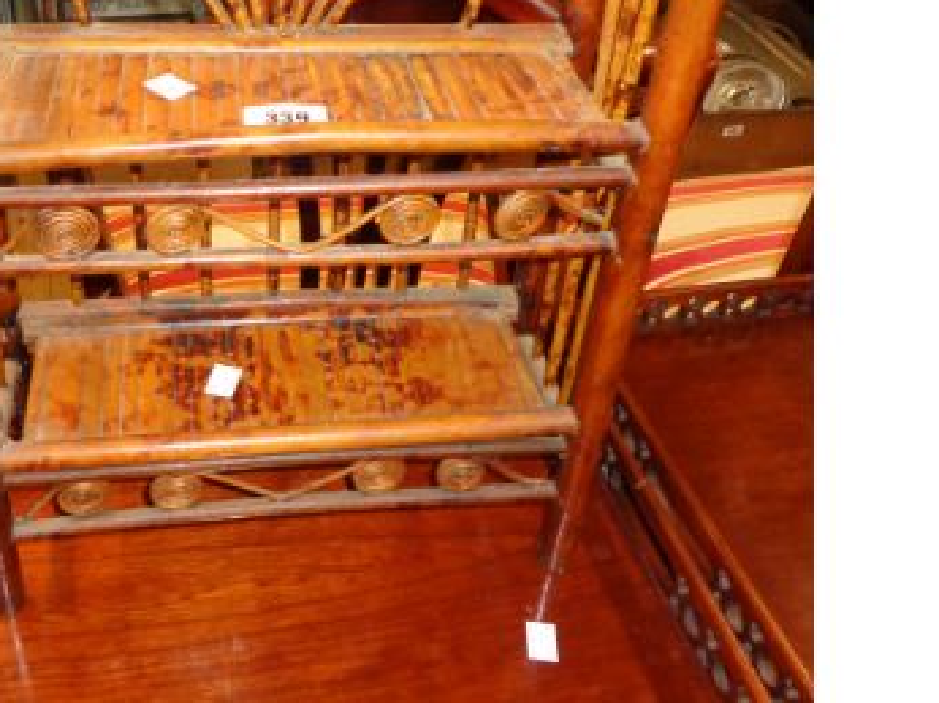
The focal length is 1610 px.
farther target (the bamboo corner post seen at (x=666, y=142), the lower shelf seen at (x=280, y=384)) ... The lower shelf
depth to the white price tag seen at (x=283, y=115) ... 880mm
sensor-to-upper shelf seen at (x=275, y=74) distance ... 933mm
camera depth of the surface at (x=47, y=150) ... 831mm
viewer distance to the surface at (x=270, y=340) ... 1048mm
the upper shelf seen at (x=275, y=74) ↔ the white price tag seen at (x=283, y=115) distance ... 60mm
